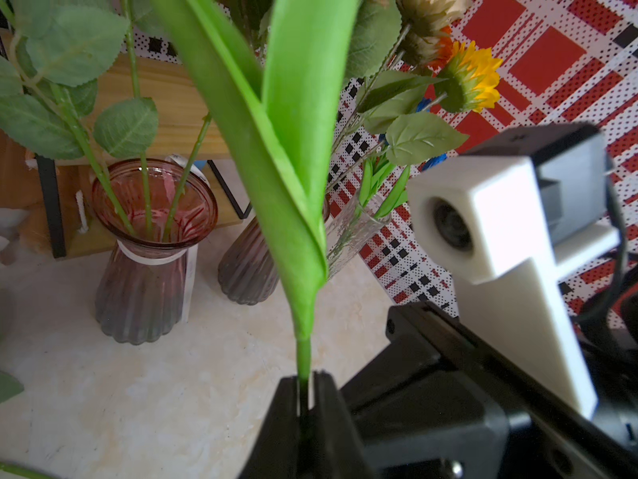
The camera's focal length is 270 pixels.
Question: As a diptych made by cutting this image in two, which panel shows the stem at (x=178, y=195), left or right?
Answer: left

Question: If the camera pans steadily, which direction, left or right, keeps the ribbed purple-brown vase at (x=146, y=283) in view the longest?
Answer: left

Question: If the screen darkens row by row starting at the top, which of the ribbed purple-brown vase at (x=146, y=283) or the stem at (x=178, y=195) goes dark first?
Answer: the stem

